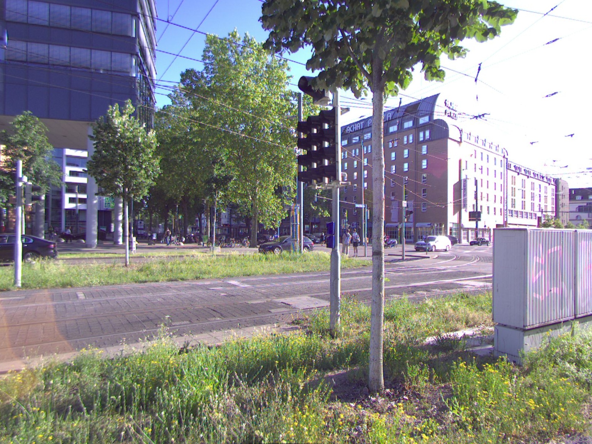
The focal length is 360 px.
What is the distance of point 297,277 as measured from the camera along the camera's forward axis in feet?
41.3

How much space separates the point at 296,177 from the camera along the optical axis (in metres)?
6.13

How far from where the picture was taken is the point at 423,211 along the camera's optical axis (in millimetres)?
73024

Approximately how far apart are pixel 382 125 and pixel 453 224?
7515cm

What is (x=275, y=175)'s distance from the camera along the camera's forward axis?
33.9m

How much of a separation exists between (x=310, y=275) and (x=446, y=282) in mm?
4508

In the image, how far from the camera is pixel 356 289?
10051 millimetres

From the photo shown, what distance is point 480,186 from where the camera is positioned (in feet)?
263

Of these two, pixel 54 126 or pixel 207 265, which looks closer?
pixel 207 265

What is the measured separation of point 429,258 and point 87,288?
1810 cm

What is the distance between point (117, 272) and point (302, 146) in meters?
9.01

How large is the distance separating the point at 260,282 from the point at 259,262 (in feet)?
19.4

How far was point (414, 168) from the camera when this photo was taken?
74.8 meters

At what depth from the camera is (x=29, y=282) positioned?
10.1 meters

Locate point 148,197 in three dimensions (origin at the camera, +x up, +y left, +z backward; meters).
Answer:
(3.97, 24.88, -60.82)

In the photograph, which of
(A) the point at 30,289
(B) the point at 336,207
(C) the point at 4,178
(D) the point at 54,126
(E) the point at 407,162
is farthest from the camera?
(E) the point at 407,162

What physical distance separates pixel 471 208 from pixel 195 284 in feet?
226

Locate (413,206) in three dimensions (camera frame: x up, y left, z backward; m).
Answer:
(3.07, -23.90, -74.73)

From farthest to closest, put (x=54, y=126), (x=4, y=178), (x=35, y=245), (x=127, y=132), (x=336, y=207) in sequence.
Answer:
(x=54, y=126)
(x=4, y=178)
(x=35, y=245)
(x=127, y=132)
(x=336, y=207)

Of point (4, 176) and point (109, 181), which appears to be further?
point (4, 176)

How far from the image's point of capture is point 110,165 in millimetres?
13929

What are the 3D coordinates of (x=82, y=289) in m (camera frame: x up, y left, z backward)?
(-1.71, 5.62, -9.45)

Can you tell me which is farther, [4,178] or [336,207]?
[4,178]
